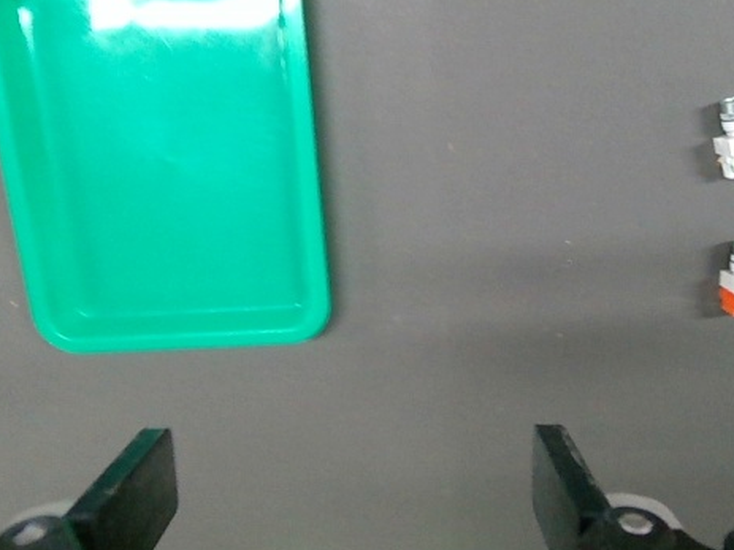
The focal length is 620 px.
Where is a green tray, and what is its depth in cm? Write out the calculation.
Pixel: (154, 148)
Opposite edges: (0, 162), (315, 133)
Size in the image = sqrt((315 - 0)^2 + (162 - 133)^2) = 316 px
True size: about 26.7 cm
Distance = focal length * true size / size in the image = 620 * 26.7 / 316 = 52.4 cm
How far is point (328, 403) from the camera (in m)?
0.58
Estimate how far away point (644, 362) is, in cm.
56.1
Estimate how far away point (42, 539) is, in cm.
10.4
